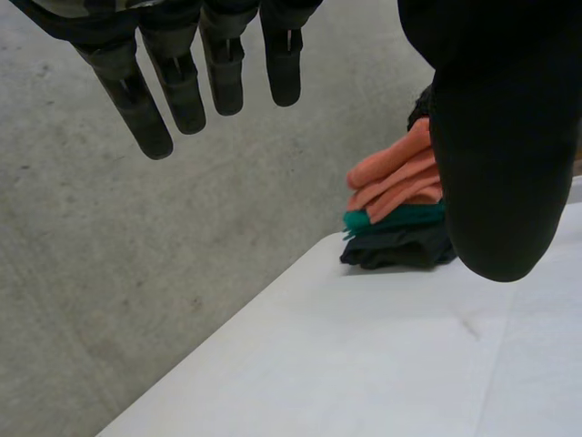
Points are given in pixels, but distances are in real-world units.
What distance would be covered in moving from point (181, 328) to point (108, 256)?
7.61 inches

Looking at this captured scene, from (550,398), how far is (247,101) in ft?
2.782

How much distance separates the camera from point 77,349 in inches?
22.39

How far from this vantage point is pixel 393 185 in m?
0.586

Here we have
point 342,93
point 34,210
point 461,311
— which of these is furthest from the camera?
point 342,93

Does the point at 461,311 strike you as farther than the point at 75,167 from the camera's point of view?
No

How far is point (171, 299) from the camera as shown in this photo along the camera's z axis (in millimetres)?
690

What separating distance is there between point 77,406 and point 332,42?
48.95 inches

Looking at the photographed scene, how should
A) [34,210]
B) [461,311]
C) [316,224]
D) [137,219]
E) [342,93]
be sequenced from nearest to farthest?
1. [461,311]
2. [34,210]
3. [137,219]
4. [316,224]
5. [342,93]

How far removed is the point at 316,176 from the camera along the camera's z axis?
1.054 m

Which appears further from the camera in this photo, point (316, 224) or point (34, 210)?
point (316, 224)

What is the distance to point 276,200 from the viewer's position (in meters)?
0.929

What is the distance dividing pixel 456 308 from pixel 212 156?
60.1cm

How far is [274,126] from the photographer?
0.974 metres

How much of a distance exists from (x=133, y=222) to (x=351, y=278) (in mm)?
420

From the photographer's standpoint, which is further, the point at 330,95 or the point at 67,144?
the point at 330,95

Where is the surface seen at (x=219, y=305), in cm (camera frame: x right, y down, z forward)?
(-15.4, 17.8, 75.9)

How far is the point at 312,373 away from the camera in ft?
1.444

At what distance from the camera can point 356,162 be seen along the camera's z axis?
121.4cm

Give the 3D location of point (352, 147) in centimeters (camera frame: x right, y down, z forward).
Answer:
(20.5, -25.3, 121.3)

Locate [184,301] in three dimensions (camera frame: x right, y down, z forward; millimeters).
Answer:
(-214, 159, 706)

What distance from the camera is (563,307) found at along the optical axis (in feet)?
1.165

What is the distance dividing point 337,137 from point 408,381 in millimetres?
916
